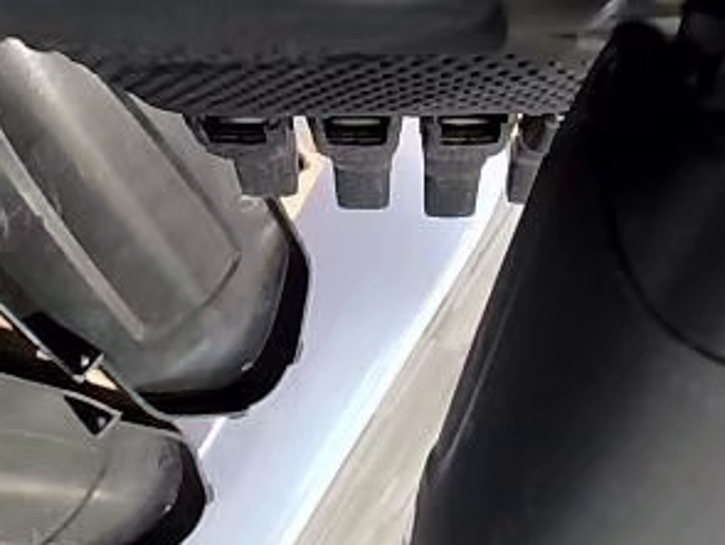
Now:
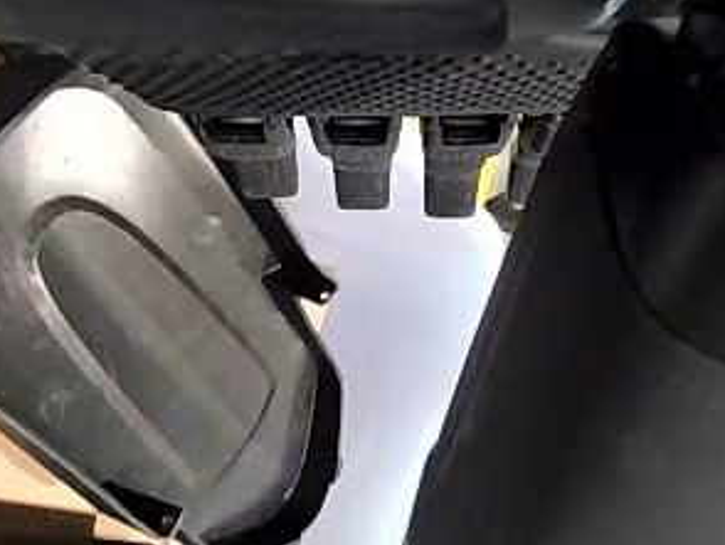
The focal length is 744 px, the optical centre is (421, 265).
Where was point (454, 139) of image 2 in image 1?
on the gripper
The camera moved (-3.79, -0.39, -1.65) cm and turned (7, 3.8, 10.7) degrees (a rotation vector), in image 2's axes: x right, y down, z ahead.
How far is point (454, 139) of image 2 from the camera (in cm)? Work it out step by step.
In image 1: it moves with the camera, so can't triangulate
Depth by eye ~ 13.7 cm
